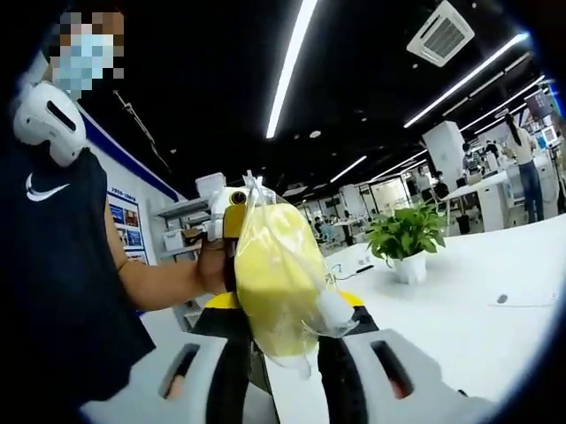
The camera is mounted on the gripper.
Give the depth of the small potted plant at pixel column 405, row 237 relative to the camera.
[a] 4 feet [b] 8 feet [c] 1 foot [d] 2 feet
[d] 2 feet
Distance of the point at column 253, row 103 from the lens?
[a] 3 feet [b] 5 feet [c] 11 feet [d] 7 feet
[d] 7 feet
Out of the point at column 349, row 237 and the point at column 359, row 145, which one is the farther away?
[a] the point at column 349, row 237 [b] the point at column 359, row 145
[a] the point at column 349, row 237
